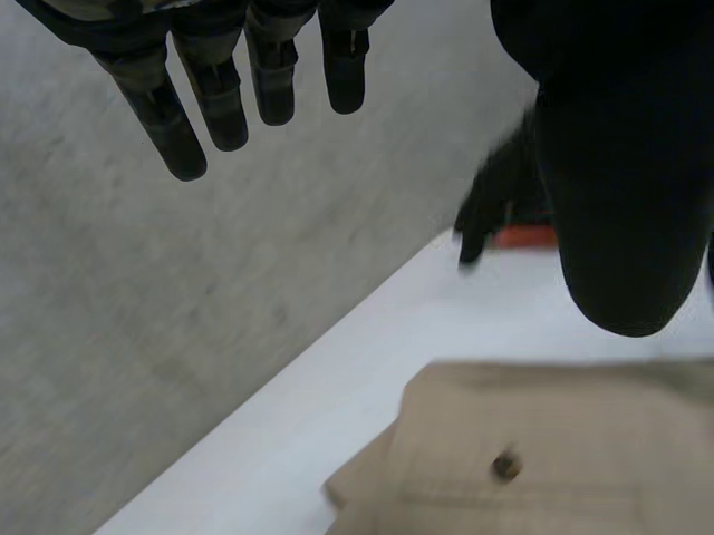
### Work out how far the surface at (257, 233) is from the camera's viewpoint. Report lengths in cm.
Approximately 69.2 cm.

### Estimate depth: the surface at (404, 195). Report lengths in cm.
Looks like 90.5 cm.

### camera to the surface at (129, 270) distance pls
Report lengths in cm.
About 57.4 cm.

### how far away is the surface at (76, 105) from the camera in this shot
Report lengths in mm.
The camera is 553 mm from the surface at (76, 105).

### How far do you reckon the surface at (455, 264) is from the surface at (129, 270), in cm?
The distance is about 48.9 cm.

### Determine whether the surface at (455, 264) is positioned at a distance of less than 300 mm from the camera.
no

